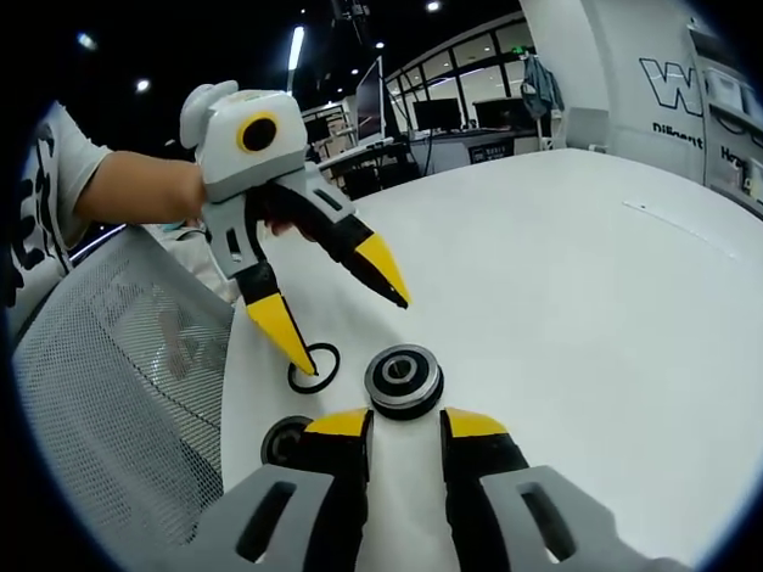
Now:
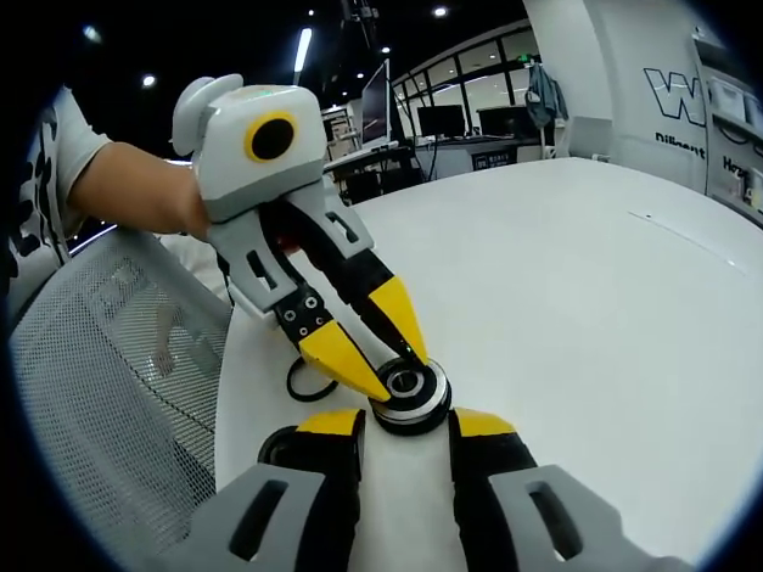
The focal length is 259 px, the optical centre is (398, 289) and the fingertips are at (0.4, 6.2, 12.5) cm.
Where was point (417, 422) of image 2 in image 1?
[409, 407]
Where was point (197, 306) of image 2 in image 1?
[200, 306]
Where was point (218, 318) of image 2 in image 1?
[220, 317]
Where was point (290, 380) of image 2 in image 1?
[291, 373]
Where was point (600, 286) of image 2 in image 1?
[593, 277]
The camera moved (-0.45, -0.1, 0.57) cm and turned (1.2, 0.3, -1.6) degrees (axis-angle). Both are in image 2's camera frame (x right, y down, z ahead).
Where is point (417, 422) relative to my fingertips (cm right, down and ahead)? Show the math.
Match in image 1: (409, 407)
Lens distortion: too large to triangulate
Depth ~ 11.2 cm
Right of the camera ~ 0.9 cm
Down from the camera ~ 6.4 cm
From the fingertips = (right, down, depth) - fingertips = (0.9, 6.4, 11.2) - (0.4, 6.2, 12.5) = (0.5, 0.2, -1.3) cm
Between the fingers? yes
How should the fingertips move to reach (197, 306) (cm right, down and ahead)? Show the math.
Match in image 1: (200, 306)
Lens distortion: too large to triangulate
Depth ~ 23.6 cm
Right of the camera ~ -23.5 cm
Down from the camera ~ 2.0 cm
From the fingertips = (right, down, depth) - fingertips = (-23.5, 2.0, 23.6) - (0.4, 6.2, 12.5) = (-23.9, -4.2, 11.1) cm
Between the fingers? no
